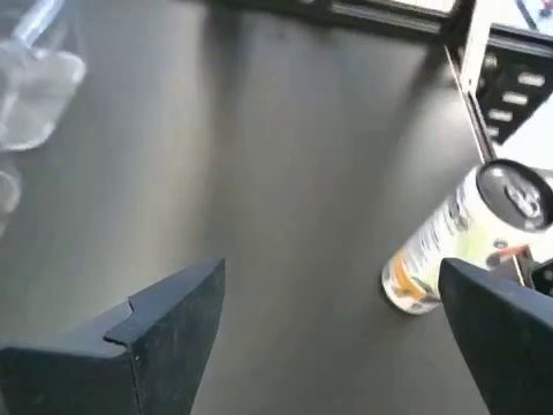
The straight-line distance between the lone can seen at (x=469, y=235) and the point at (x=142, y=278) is 257 millimetres.
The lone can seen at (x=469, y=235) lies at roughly 227 millimetres from the camera.
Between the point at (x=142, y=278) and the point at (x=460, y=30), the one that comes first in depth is the point at (x=142, y=278).
